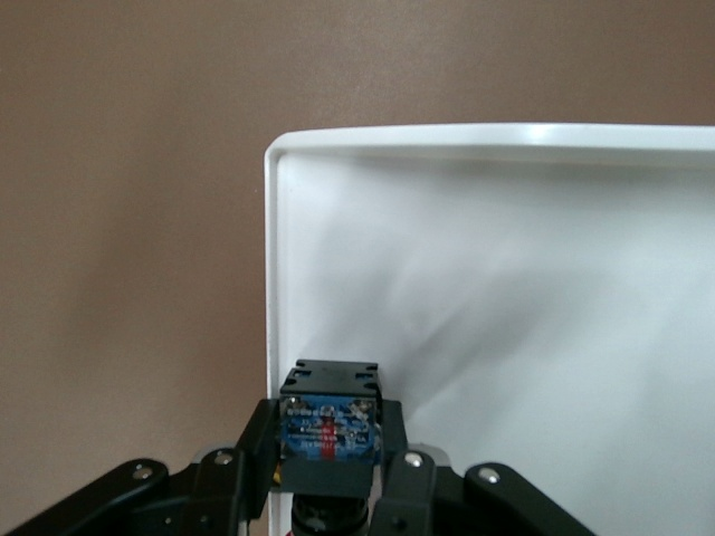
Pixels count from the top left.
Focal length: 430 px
the surface at (613, 411) camera range - 189 millimeters
the surface at (200, 85) camera range - 285 millimeters
the surface at (697, 211) camera range - 167 millimeters
the surface at (592, 29) camera range - 263 millimeters
the surface at (429, 53) camera range - 272 millimeters
